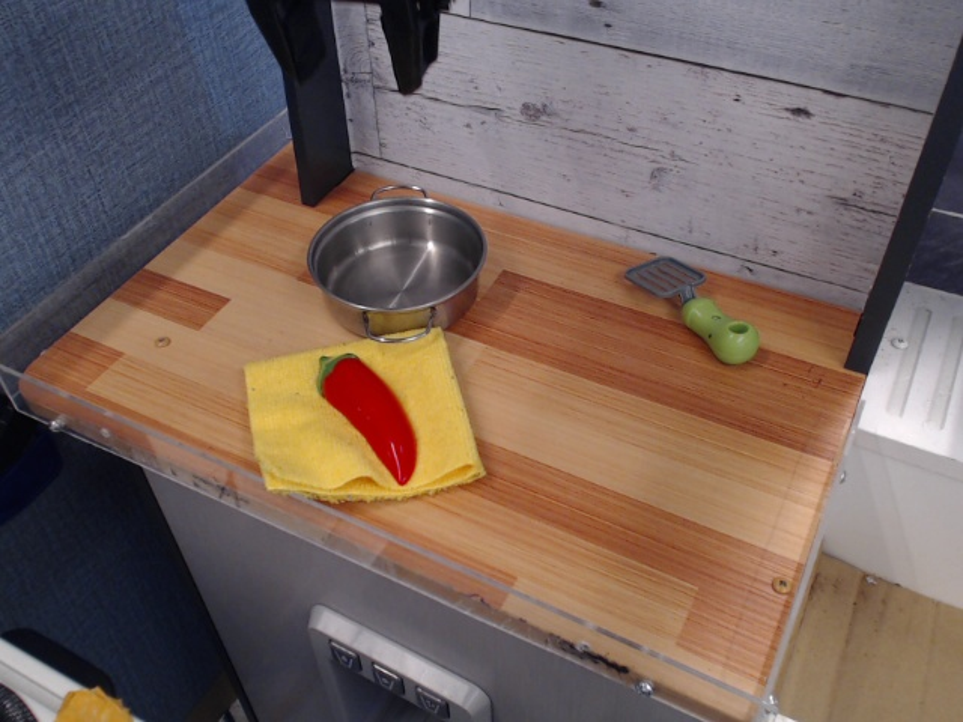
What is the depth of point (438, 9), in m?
0.373
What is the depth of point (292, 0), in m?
0.394
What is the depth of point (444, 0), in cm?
36.9
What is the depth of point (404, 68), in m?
0.392
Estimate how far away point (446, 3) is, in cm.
37.1
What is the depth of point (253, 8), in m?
0.392
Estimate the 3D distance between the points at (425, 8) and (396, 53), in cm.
2.3
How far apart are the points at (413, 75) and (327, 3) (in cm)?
4.7
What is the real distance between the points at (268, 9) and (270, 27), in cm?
0.9
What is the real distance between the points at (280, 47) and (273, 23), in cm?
1.2
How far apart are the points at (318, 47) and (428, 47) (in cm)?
5.7
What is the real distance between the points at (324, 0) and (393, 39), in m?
0.037
